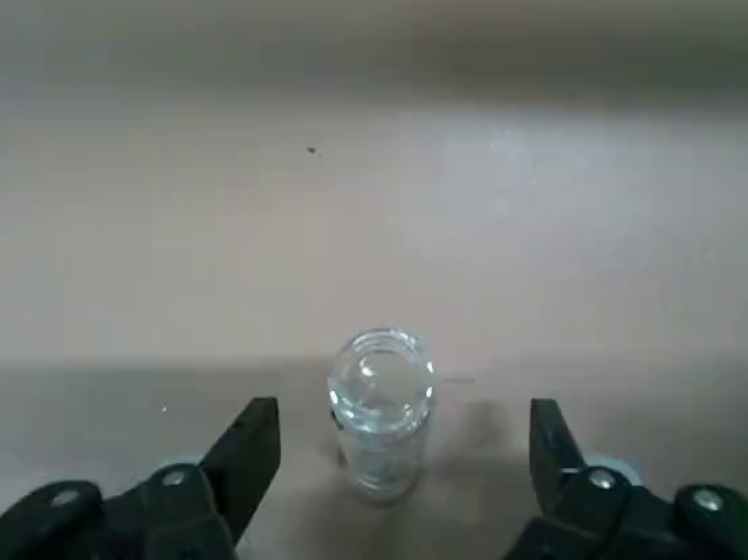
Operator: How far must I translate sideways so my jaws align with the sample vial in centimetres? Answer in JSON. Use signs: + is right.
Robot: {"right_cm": -0.4}
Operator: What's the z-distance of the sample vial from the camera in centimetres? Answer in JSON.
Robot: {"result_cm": 13.3}
